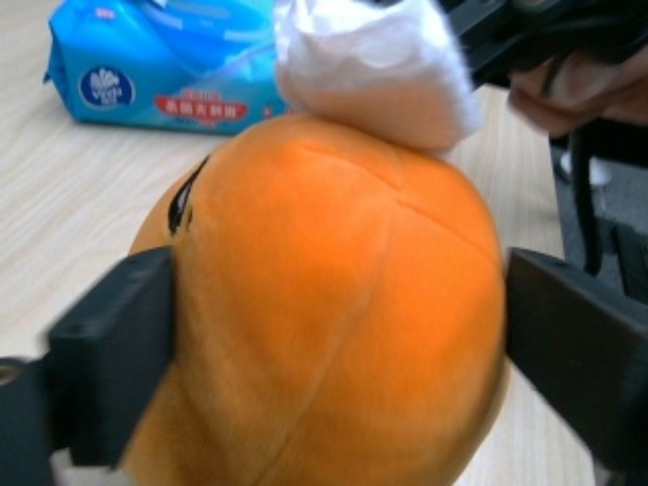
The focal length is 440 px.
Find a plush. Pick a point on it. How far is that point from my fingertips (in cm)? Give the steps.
Where the fingertips would meet: pixel (337, 272), depth: about 11.4 cm
Plush: pixel (333, 383), depth: about 8.6 cm
Ahead = object depth - fingertip depth = 8.6 - 11.4 = -2.8 cm
Right of the fingertips: about -0.3 cm
Down from the fingertips: about 2.0 cm
Straight-line distance = sqrt(ahead^2 + right^2 + down^2) = sqrt((-2.8)^2 + (-0.3)^2 + 2.0^2) = 3.5 cm
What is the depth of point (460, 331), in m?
0.08
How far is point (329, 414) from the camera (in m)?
0.09
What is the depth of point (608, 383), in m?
0.07
